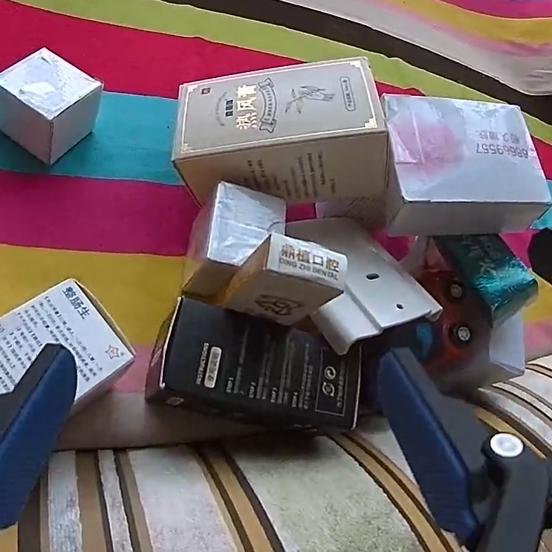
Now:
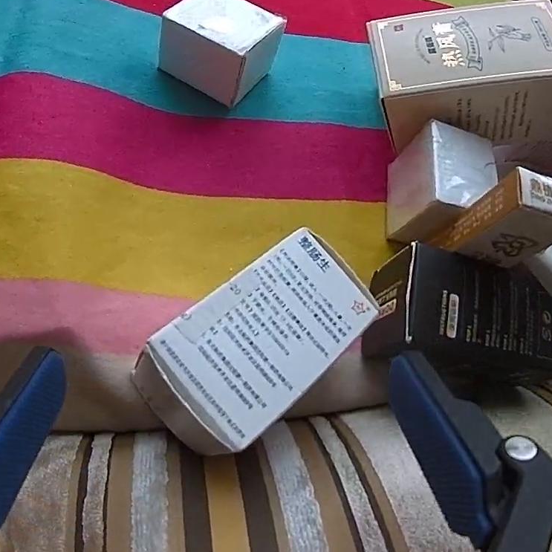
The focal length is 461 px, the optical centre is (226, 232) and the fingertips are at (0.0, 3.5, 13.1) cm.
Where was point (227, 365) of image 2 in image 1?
out of view
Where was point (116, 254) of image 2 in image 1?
out of view
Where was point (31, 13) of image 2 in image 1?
out of view
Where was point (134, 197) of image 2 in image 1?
out of view
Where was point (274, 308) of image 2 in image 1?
[31, 346]
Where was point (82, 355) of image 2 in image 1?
out of view
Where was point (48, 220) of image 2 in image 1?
out of view
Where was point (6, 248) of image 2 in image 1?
out of view
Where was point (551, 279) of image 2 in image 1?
[335, 336]
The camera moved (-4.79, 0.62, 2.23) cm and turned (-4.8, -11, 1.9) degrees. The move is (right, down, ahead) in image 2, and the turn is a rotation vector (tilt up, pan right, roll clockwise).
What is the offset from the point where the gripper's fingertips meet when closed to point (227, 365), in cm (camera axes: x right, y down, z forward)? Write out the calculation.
Match in image 1: out of view, so can't triangulate
Depth by eye ≈ 11.4 cm
Right of the camera = (x - centre x) × depth / focal length = (227 - 226) × 11.4 / 461 = 0.0 cm
Down from the camera = (y - centre y) × depth / focal length = (365 - 232) × 11.4 / 461 = 3.3 cm
From the fingertips = (right, down, depth) - fingertips = (0.0, 3.3, 11.4) - (0.0, 3.5, 13.1) = (0.0, -0.2, -1.7) cm
Is that point where the fingertips would close? yes
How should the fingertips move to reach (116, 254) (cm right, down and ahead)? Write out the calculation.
Match in image 1: out of view, so can't triangulate
Depth by eye ≈ 15.4 cm
Right of the camera = (x - centre x) × depth / focal length = (116 - 226) × 15.4 / 461 = -3.7 cm
Down from the camera = (y - centre y) × depth / focal length = (254 - 232) × 15.4 / 461 = 0.7 cm
From the fingertips = (right, down, depth) - fingertips = (-3.7, 0.7, 15.4) - (0.0, 3.5, 13.1) = (-3.7, -2.8, 2.3) cm
Is that point where the fingertips would close? no
